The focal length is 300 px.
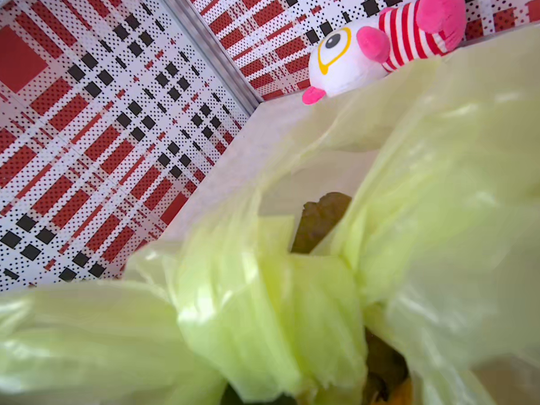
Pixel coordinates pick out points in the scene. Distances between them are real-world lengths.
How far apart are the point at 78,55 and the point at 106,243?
31.7cm

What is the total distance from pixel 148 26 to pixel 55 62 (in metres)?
0.182

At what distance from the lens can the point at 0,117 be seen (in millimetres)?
442

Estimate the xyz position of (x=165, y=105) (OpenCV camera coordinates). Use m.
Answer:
(-0.215, -0.188, 0.605)

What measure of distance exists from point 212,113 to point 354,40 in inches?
15.21

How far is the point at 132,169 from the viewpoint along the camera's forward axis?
1.886ft

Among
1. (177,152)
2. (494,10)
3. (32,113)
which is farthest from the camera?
(177,152)

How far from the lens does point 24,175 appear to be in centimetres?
46.9

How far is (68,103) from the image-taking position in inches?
19.58

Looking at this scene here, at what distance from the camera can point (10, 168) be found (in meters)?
0.457

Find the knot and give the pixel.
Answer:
(268, 321)

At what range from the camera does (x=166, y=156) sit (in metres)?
0.616

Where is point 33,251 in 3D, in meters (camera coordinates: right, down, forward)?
(-0.395, 0.075, 0.486)

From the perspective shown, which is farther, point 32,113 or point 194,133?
point 194,133

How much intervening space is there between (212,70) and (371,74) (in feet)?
1.320

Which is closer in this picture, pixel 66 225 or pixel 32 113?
pixel 32 113

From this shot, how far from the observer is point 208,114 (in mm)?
667

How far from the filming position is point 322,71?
1.267 feet
